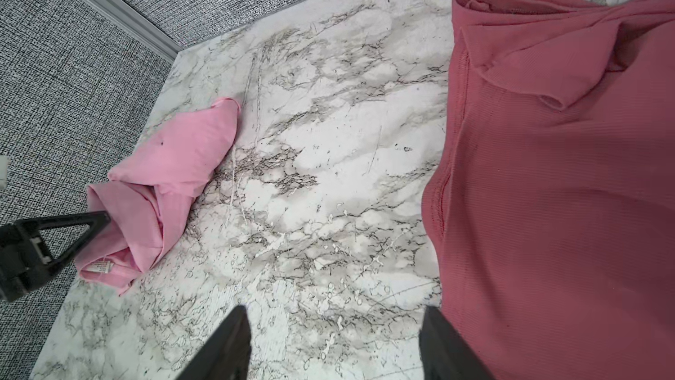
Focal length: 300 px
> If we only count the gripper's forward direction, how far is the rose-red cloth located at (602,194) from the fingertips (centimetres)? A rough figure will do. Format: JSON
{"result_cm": 7}
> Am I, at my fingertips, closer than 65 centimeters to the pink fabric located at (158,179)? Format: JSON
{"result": true}
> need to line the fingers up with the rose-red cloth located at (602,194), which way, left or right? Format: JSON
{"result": "right"}
